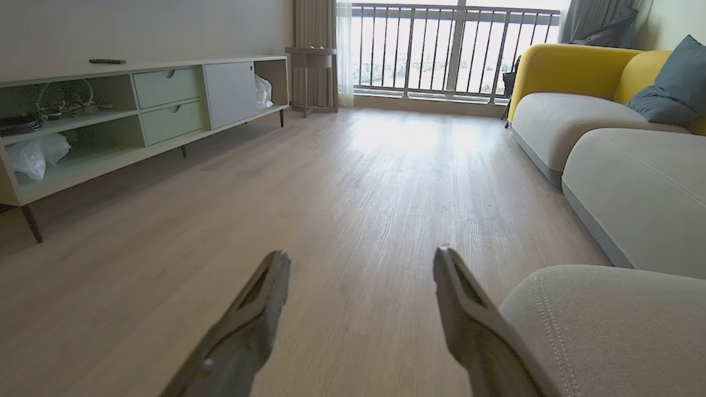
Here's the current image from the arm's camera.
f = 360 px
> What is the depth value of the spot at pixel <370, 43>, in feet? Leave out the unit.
10.9
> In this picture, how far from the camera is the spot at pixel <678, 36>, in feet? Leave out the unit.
6.6
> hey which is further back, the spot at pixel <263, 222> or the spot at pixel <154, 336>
spot at pixel <263, 222>
